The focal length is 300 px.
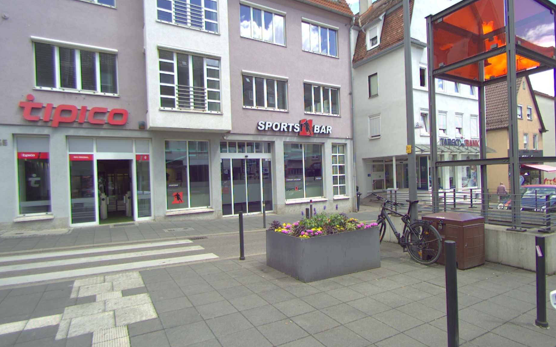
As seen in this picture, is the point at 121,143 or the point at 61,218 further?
the point at 121,143

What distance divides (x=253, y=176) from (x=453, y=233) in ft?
31.7

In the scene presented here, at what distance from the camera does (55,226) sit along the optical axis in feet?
31.1

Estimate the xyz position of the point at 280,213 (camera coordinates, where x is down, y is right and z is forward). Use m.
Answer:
(1.73, 0.10, 13.28)

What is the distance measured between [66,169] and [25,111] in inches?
78.8

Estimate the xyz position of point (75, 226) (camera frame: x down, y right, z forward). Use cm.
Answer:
(165, -657, 958)

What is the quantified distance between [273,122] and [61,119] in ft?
26.1

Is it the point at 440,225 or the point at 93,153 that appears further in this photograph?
the point at 93,153

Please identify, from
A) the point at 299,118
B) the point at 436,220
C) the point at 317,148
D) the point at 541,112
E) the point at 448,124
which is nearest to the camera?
the point at 436,220

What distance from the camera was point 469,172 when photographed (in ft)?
74.4

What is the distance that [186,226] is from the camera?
9.82 metres

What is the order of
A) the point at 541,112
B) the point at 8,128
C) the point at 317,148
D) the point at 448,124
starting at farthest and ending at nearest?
the point at 541,112 > the point at 448,124 > the point at 317,148 > the point at 8,128

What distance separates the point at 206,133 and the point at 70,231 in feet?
18.6

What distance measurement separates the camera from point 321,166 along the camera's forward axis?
15448 millimetres

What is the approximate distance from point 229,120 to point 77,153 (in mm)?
5613

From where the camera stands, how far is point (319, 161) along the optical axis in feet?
51.3

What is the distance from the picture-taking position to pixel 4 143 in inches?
354

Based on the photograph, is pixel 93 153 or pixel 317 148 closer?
pixel 93 153

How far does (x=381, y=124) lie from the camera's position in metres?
20.5

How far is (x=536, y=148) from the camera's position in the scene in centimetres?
2887

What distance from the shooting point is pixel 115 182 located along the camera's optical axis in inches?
716

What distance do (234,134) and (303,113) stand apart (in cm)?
380

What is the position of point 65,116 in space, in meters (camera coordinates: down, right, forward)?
(-1.81, -6.97, 9.69)
